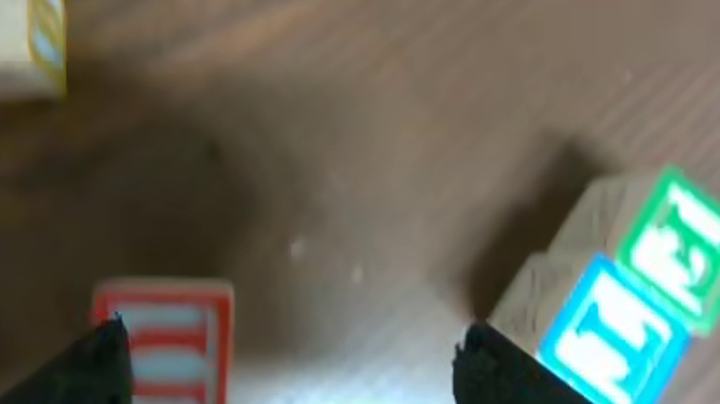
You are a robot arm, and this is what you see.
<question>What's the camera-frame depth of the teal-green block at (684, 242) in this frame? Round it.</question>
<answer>5 inches</answer>
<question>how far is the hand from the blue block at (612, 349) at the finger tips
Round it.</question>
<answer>3 inches</answer>
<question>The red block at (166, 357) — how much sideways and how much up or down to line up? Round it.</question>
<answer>1 inch to the left and 1 inch down</answer>
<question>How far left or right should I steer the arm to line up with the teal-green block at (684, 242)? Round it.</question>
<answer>4 inches to the right</answer>
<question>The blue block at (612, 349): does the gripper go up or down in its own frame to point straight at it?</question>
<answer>down</answer>
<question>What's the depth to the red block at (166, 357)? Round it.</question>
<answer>5 inches</answer>
